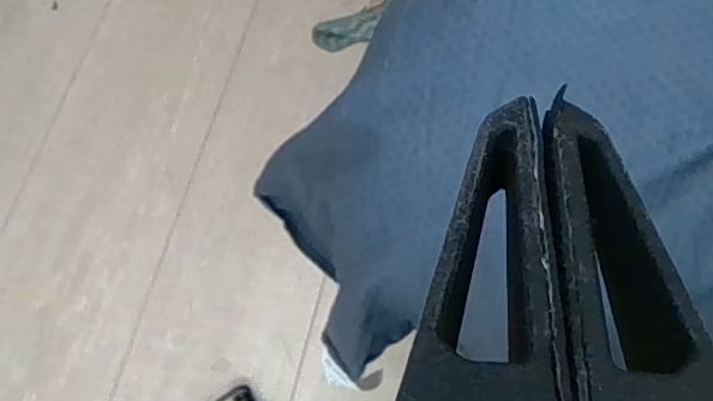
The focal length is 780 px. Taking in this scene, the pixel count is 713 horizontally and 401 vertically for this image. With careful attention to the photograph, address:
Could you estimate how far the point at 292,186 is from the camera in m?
0.539

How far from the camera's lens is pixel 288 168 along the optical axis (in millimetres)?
534

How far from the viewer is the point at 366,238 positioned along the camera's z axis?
19.07 inches

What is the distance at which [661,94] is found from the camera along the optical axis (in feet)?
1.298
